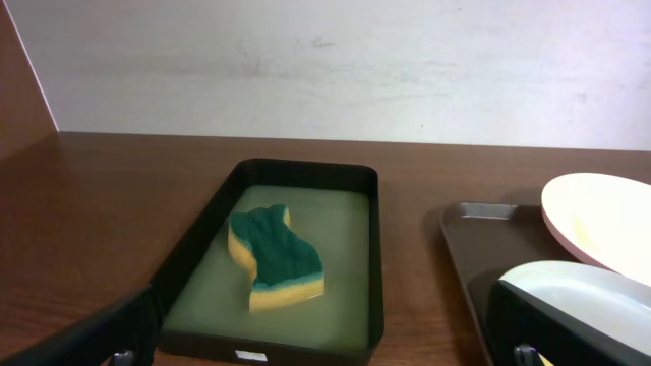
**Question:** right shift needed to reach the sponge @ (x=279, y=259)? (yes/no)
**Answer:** No

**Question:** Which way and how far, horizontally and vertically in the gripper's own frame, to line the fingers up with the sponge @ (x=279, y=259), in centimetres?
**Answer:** left by 4.3, then down by 12.1

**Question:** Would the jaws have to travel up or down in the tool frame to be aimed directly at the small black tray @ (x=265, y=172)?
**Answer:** down

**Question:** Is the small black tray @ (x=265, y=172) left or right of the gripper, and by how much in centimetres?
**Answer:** left by 8.6

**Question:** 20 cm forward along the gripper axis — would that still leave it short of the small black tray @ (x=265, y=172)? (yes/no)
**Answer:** Yes

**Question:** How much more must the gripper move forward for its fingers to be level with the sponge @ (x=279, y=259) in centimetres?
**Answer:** 16.8

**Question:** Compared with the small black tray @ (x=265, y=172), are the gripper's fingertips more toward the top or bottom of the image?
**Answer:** Bottom

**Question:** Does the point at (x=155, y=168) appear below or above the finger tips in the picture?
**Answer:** Above

